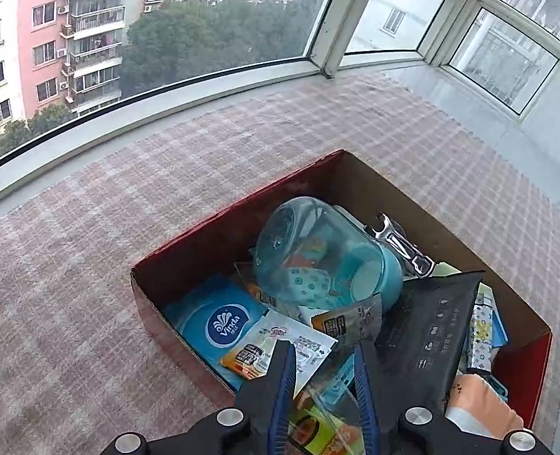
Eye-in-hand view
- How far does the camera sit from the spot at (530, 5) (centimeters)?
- The spot at (530, 5) sits about 80.1 cm away.
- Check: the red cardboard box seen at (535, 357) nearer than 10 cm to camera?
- No.
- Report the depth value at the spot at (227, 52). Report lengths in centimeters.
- Roughly 52.7 cm from the viewpoint.
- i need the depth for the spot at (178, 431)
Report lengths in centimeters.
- About 21.8 cm.
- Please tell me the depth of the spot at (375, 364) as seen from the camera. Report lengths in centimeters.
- Approximately 9.6 cm.
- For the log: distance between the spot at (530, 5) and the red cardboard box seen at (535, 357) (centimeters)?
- Close to 129.0 cm.
